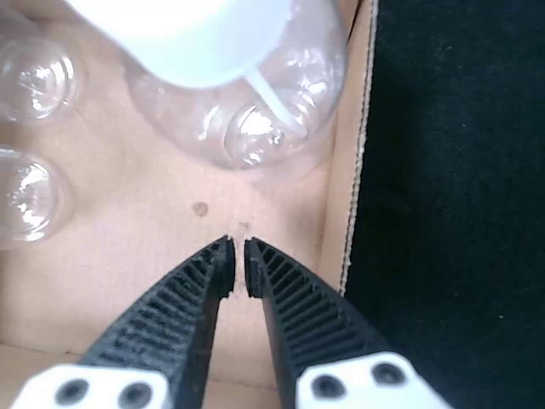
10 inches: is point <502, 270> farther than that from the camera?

Nope.

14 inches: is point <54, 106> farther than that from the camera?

Nope.

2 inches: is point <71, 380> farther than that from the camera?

Yep.

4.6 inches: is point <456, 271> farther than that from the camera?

Yep.

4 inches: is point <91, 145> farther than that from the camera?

Yep.

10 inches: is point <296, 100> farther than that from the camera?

Nope.

